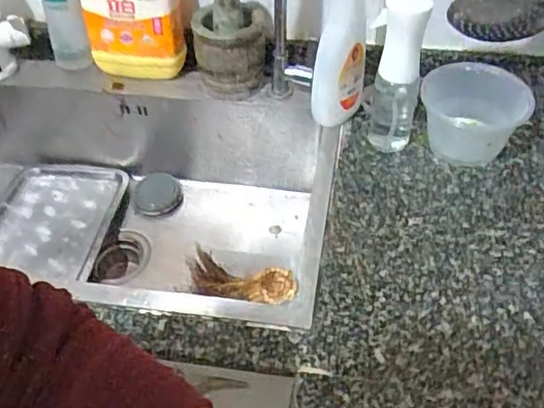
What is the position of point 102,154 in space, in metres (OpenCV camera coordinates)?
(-0.310, -0.092, 1.064)

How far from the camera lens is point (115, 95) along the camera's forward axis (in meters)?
0.94

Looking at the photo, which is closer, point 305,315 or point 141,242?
point 305,315

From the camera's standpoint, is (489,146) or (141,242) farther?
(141,242)

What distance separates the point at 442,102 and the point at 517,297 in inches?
11.65

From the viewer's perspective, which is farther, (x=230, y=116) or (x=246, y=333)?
(x=230, y=116)

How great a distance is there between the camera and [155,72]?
937mm

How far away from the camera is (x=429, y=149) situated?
0.79m

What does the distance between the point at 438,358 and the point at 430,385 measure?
0.103 ft

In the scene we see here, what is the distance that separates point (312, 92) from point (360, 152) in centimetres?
13.1

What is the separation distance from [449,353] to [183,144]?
1.955 ft

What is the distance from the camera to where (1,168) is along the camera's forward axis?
3.616 feet

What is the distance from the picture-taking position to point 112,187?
1043 millimetres

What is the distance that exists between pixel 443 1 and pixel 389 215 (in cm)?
29.2

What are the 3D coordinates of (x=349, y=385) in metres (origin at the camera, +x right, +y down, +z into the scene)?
(0.079, 0.183, 0.584)

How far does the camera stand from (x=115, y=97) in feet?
3.11

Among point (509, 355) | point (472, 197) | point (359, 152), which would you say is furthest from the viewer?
point (359, 152)

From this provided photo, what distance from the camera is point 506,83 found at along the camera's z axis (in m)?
0.75

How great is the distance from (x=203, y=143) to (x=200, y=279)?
240 mm

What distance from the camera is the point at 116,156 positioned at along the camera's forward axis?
41.89 inches

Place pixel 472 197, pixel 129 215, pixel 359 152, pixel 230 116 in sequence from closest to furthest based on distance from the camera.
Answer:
pixel 472 197
pixel 359 152
pixel 230 116
pixel 129 215

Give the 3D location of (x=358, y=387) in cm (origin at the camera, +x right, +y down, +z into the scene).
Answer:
(8.8, 18.4, 58.0)

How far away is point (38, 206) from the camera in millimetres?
1033
